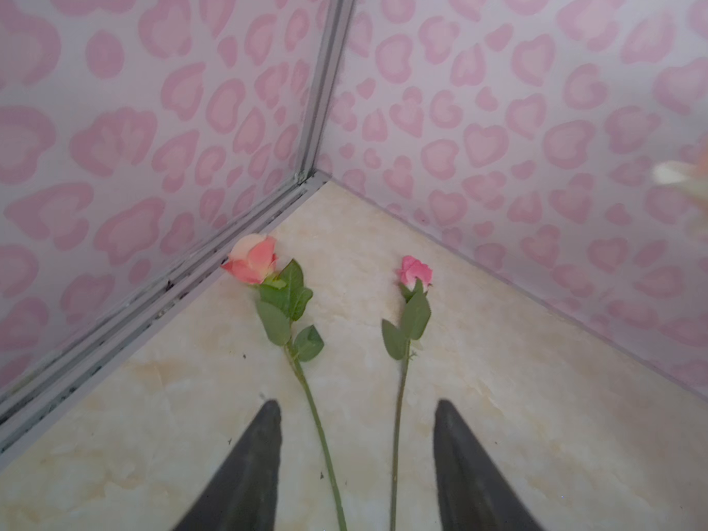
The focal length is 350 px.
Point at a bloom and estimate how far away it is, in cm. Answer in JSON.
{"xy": [248, 266], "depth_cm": 43.8}
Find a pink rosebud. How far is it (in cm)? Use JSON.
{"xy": [414, 270], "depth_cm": 53.1}
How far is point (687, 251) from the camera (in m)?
0.53
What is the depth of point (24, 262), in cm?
31.6
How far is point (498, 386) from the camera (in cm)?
47.6
